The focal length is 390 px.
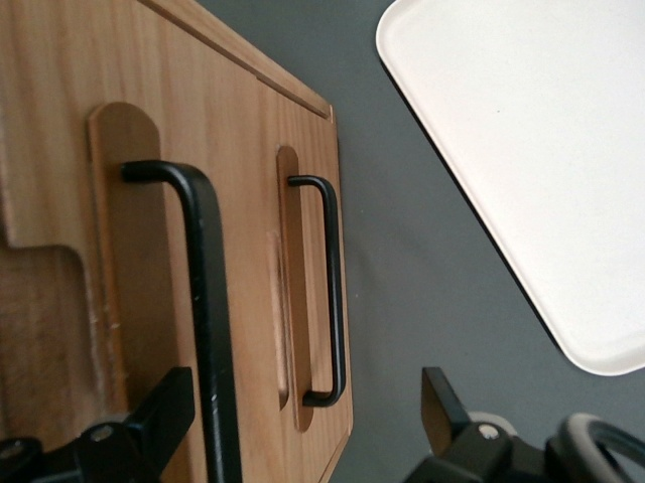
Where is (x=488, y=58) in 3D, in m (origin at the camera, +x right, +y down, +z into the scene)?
(0.144, -0.164, 0.344)

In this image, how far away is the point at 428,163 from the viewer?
1.210 ft

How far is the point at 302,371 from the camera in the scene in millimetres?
273

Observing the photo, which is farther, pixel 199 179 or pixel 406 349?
pixel 406 349

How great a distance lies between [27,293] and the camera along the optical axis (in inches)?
4.26

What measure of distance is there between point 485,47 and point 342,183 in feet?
0.584

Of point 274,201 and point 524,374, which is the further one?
point 524,374

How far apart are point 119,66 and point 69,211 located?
0.057m

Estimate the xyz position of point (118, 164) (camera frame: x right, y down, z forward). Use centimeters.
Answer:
(-7.1, -2.6, 13.1)

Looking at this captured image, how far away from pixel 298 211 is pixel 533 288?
0.754ft

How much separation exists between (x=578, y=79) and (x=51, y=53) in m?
0.371

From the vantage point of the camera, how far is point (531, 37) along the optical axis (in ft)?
1.091

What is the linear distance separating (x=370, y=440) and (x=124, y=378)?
0.352m

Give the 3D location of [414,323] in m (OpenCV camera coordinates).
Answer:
(0.088, 0.082, 0.388)

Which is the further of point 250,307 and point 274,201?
point 274,201

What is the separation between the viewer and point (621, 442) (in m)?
0.124

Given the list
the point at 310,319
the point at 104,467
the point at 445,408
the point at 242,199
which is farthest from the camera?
the point at 310,319

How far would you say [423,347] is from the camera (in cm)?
38.8

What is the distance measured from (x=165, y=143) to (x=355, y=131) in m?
0.259

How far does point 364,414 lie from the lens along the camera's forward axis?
414mm

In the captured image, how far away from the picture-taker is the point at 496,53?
0.342 metres

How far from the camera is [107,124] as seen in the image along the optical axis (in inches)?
5.03

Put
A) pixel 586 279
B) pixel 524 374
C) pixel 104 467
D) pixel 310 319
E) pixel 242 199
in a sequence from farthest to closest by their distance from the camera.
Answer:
pixel 524 374 > pixel 586 279 > pixel 310 319 > pixel 242 199 > pixel 104 467
